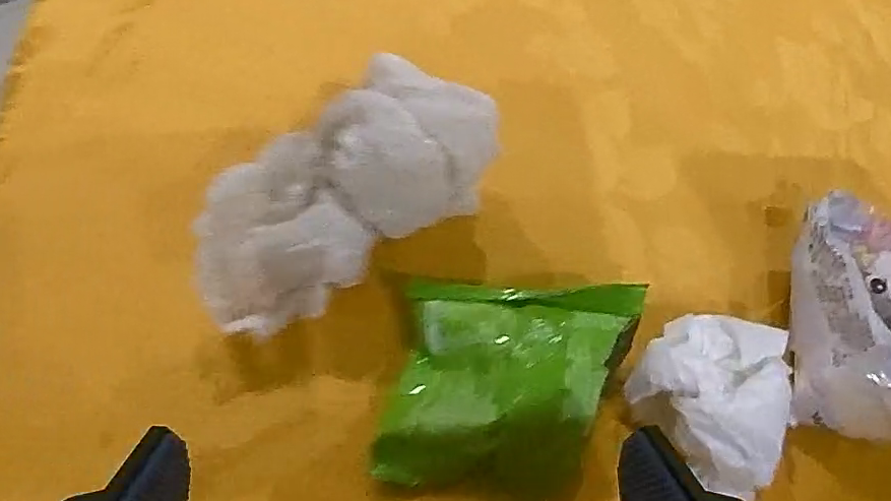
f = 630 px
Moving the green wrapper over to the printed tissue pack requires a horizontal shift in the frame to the right.
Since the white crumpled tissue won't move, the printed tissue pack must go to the left in the image to meet it.
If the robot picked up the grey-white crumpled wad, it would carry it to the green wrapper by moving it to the right in the frame.
